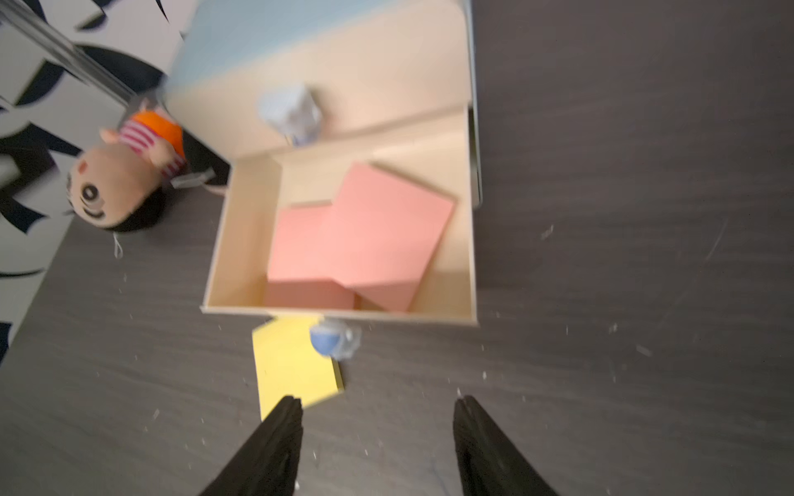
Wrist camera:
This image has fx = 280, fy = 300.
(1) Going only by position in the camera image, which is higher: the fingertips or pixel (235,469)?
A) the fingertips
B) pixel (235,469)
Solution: A
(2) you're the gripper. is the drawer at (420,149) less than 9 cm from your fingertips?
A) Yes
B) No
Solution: B
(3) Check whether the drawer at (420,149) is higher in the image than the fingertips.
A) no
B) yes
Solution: B
